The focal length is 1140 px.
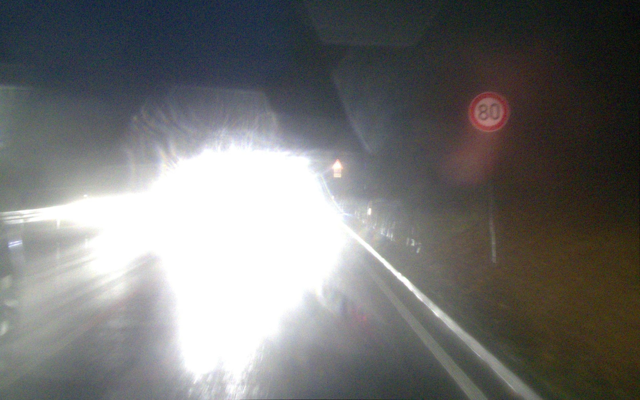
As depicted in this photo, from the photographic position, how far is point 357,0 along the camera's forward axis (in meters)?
34.9

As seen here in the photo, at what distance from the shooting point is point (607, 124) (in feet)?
69.0

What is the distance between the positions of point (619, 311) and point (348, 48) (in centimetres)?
3730

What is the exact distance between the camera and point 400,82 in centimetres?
1732

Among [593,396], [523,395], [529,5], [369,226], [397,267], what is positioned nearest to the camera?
[593,396]

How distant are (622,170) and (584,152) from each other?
3.39m

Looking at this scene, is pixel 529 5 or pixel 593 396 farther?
pixel 529 5

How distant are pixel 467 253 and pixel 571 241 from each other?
378cm

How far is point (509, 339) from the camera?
1041 centimetres

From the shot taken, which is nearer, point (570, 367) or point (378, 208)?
point (570, 367)

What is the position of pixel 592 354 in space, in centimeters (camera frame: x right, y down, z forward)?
(228, 131, 949)

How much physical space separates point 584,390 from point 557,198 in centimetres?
1273

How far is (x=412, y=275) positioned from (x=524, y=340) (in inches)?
295

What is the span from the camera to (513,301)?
13543 millimetres

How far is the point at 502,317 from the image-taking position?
12.3 m

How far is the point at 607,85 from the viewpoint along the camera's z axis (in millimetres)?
21801

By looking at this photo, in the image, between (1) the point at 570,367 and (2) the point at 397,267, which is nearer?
(1) the point at 570,367

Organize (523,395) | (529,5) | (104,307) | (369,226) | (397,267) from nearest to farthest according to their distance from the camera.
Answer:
(523,395) < (104,307) < (529,5) < (397,267) < (369,226)

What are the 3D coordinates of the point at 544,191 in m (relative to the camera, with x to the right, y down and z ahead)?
(4.20, -0.08, 21.18)

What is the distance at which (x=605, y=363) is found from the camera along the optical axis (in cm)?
899

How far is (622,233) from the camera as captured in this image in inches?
542

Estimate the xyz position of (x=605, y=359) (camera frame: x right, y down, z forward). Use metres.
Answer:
(2.27, 1.28, 9.02)

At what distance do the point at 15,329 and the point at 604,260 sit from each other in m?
6.93
